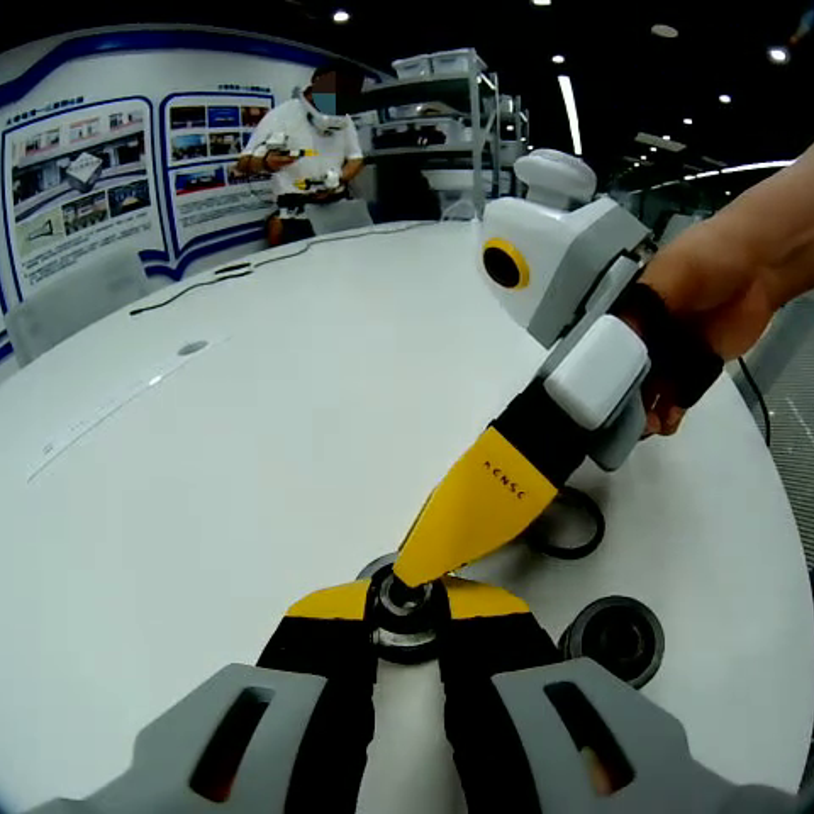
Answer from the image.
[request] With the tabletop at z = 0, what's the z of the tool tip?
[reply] I'd estimate 2.6 cm.
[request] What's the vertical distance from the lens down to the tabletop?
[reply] The camera is at 14.1 cm.
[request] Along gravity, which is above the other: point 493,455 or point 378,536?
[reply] Point 493,455 is higher.
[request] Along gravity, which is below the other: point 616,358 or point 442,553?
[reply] It's point 442,553.
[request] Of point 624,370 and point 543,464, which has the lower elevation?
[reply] It's point 543,464.
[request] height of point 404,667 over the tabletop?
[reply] Its height is 0.0 cm.
